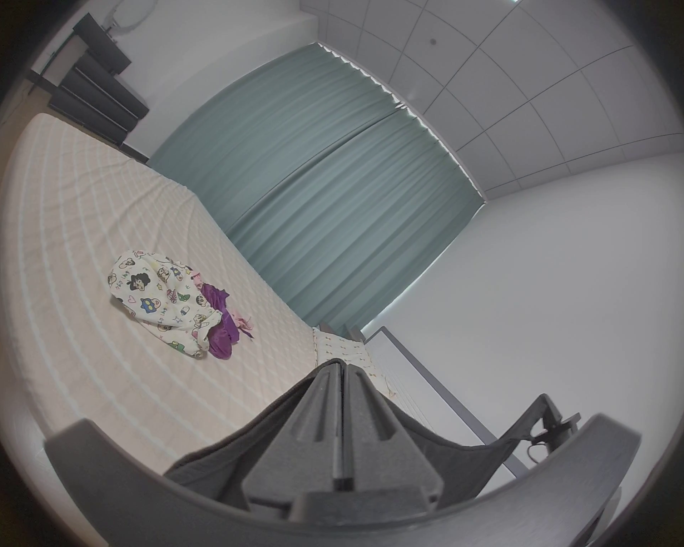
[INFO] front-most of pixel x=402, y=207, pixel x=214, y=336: Pixel x=214, y=336.
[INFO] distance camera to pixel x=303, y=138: 165 centimeters.
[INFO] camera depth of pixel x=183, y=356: 37 centimeters.
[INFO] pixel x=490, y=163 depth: 150 centimeters.
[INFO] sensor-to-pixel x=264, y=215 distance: 167 centimeters.
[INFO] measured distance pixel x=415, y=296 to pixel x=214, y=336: 157 centimeters.
